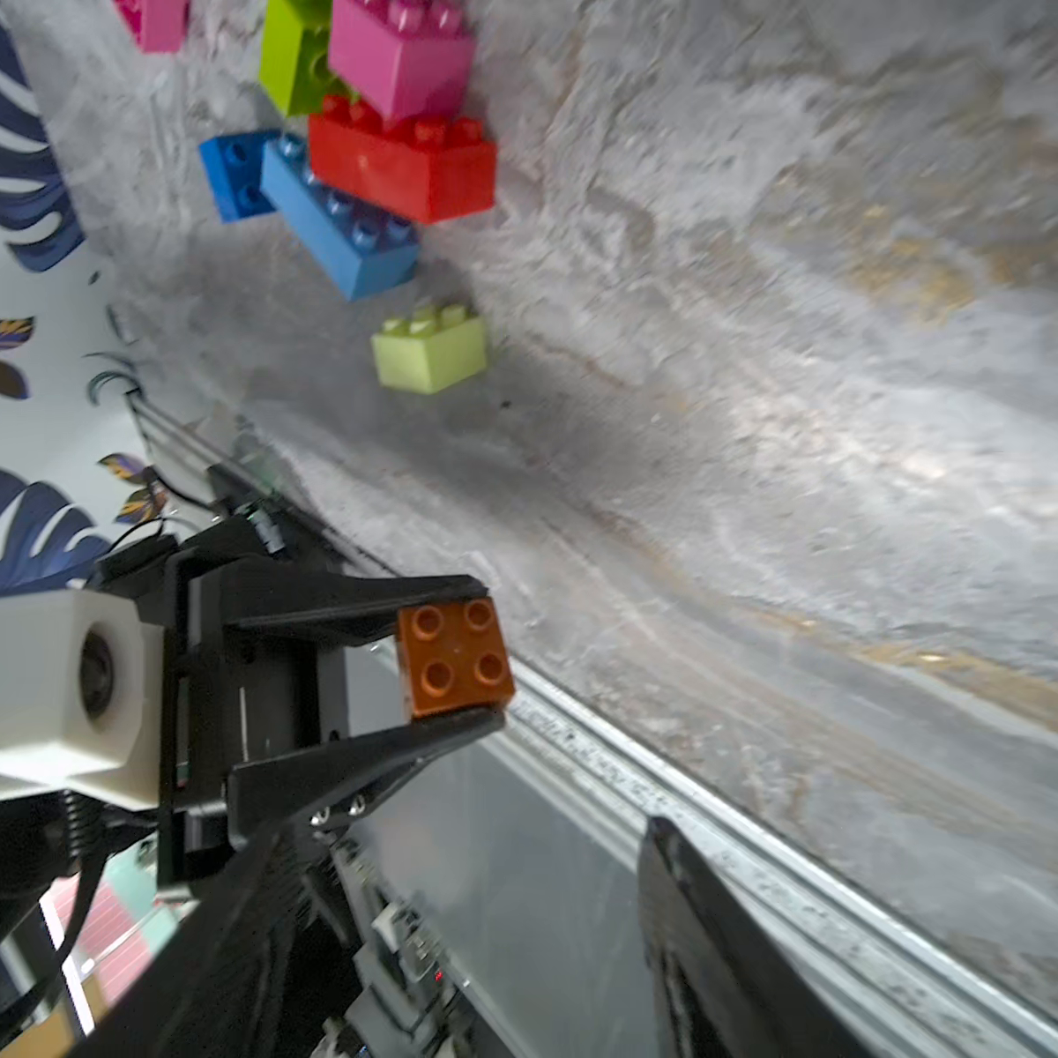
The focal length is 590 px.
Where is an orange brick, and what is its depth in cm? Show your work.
Location: (451, 648)
Opposite edges: (399, 665), (505, 648)
Size in the image = √((505 − 399)² + (665 − 648)²) = 107 px
Real size ≈ 3.2 cm
Depth = focal length × real size / size in the image = 590 × 3.2 / 107 = 17.6 cm
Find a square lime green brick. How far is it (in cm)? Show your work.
Location: (428, 350)
Opposite edges: (375, 360), (486, 339)
Size in the image = √((486 − 375)² + (360 − 339)²) = 113 px
Real size ≈ 4.4 cm
Depth = focal length × real size / size in the image = 590 × 4.4 / 113 = 23.0 cm
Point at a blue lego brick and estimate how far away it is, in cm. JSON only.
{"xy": [363, 244], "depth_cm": 21.9}
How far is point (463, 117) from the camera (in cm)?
19.2
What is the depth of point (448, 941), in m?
0.634
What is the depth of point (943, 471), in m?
0.142
